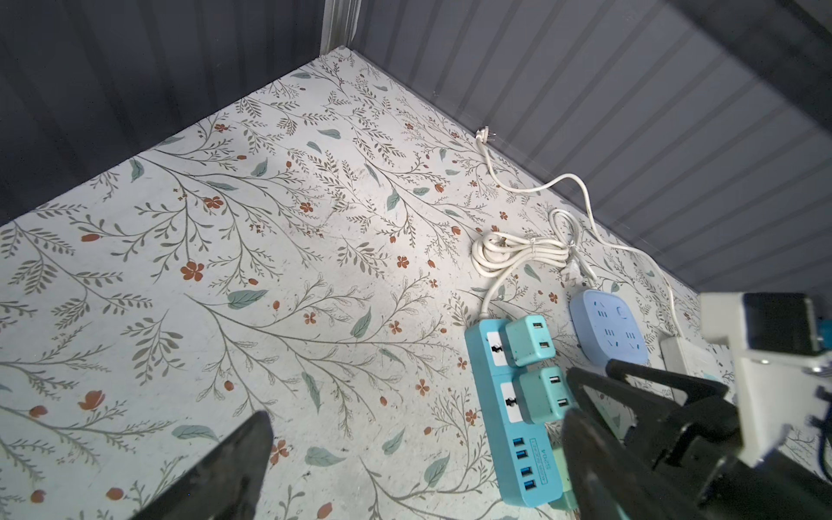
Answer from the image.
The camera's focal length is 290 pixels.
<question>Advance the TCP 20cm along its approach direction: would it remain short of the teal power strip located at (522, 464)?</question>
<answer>No</answer>
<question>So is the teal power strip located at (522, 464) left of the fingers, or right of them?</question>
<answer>Right</answer>
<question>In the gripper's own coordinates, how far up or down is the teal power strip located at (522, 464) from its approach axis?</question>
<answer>18.6cm down</answer>
